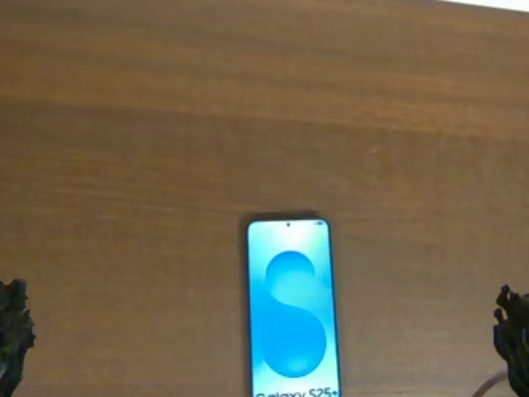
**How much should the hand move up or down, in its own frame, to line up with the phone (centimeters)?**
26.5 cm down.

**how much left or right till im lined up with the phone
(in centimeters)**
1.6 cm to the right, approximately.

